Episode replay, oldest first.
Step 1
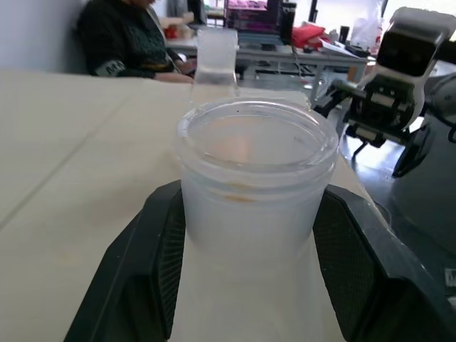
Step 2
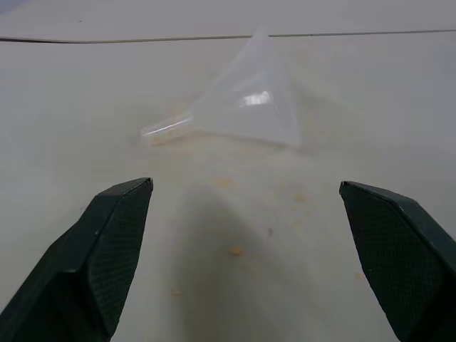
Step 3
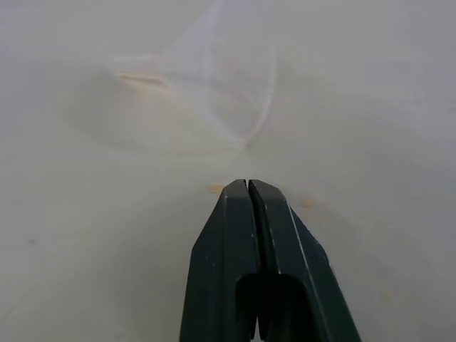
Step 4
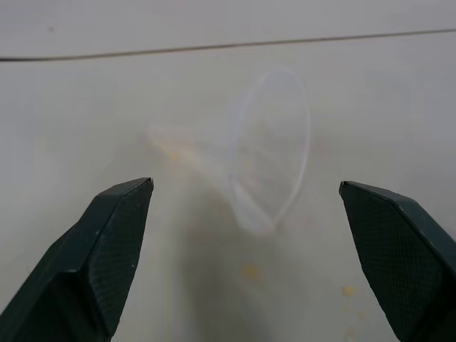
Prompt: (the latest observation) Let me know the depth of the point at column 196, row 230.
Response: 12.2 centimetres.

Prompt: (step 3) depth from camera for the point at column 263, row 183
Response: 9.0 centimetres.

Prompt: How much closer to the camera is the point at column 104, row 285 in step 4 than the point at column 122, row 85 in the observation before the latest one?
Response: 8.4 centimetres.

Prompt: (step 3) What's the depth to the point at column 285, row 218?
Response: 7.0 centimetres.

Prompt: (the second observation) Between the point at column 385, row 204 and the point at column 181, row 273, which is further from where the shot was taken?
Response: The point at column 181, row 273.

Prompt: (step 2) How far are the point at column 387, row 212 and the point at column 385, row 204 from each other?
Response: 0.2 centimetres.

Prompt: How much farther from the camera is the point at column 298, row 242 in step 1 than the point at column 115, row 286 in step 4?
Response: 2.2 centimetres.

